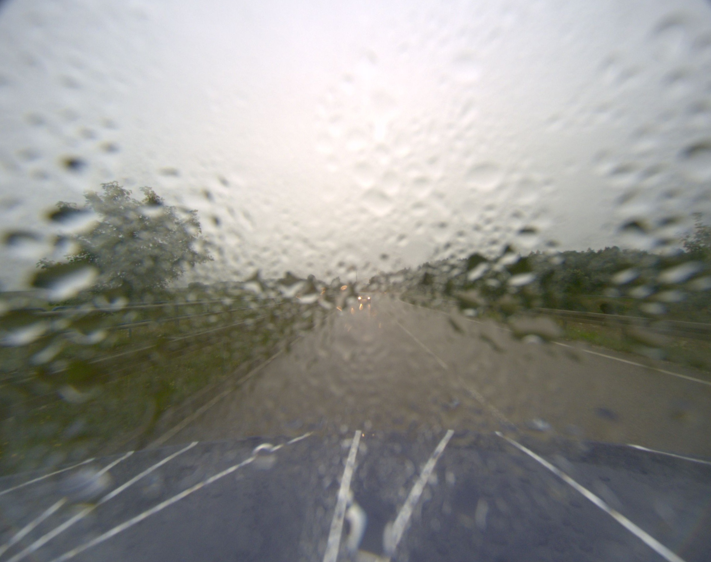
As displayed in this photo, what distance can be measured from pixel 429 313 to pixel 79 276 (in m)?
17.1

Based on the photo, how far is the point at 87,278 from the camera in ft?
33.6

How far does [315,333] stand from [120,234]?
8.51 meters

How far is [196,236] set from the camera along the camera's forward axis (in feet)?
40.7

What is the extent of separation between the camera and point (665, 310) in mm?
7669

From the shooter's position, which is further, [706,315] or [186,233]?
[186,233]

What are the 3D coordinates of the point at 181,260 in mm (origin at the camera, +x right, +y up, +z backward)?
(-8021, 905, -12937)

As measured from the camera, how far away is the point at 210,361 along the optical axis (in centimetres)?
591

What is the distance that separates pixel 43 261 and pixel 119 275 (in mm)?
2035

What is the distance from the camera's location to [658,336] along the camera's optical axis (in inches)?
215

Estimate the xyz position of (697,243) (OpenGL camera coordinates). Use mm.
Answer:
(10628, 1158, -8303)

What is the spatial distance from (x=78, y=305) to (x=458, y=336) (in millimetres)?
14016

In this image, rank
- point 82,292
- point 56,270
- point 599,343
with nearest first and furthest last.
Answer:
point 599,343 → point 56,270 → point 82,292

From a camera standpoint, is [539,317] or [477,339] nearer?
[477,339]

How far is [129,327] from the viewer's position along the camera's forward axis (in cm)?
818

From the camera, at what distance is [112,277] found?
35.4ft

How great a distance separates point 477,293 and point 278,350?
1860 centimetres

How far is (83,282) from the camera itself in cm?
1117

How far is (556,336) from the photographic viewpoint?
316 inches

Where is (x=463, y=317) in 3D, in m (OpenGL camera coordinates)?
(6.22, -2.09, -15.24)

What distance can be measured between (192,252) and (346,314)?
10.2m

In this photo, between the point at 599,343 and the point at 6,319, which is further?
the point at 599,343

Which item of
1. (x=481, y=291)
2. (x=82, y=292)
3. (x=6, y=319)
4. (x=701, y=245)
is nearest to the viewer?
(x=6, y=319)
